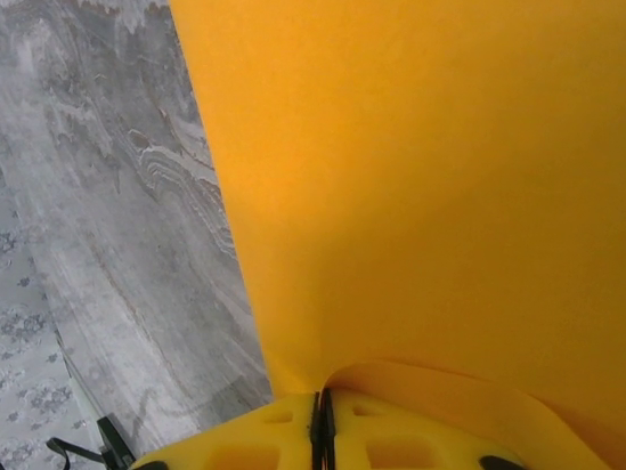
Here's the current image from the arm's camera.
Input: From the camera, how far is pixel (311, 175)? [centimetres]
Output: 7.8 cm
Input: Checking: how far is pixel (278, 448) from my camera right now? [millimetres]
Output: 69 mm
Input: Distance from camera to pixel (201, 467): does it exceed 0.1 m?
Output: no
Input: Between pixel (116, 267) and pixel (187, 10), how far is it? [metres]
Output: 0.153 m
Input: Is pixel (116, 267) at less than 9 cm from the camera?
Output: no
